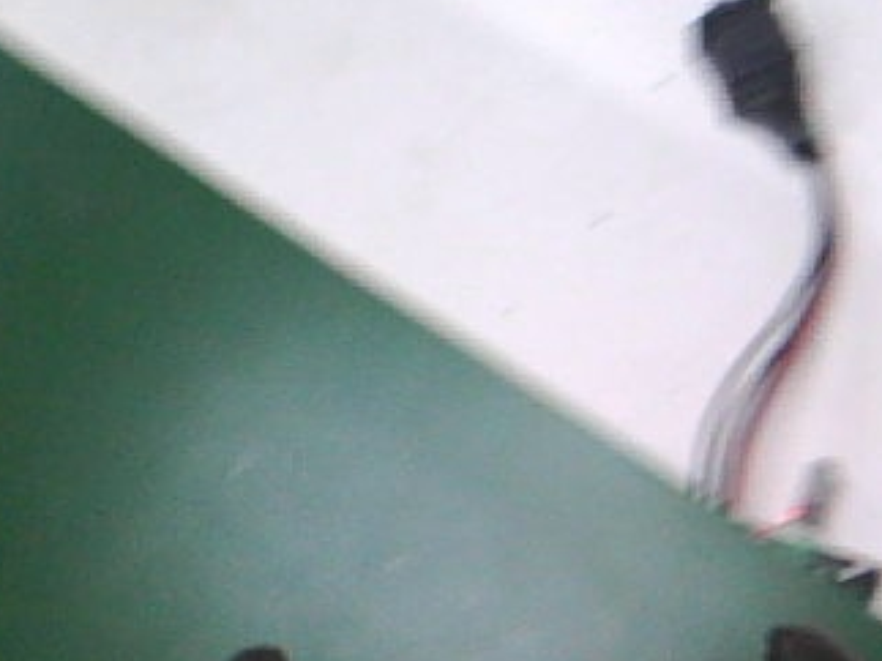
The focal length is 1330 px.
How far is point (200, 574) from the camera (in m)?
0.224
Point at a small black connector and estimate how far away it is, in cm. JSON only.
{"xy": [741, 39], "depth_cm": 29.4}
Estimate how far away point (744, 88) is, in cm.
29.4
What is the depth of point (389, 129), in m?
0.310
